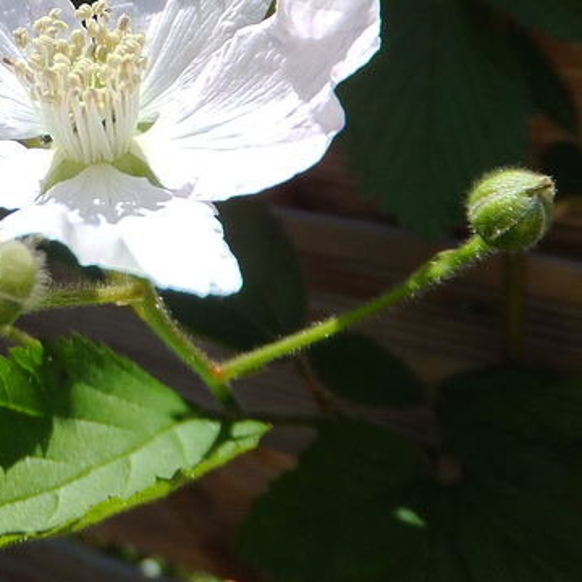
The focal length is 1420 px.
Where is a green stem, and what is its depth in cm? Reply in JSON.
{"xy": [359, 314], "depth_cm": 9.1}
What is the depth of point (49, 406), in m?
0.09
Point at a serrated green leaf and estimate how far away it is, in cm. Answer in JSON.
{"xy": [31, 456], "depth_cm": 8.6}
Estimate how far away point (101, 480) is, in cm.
8.6
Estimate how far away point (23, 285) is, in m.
0.08
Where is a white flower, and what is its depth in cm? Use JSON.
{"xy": [110, 81], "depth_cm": 9.1}
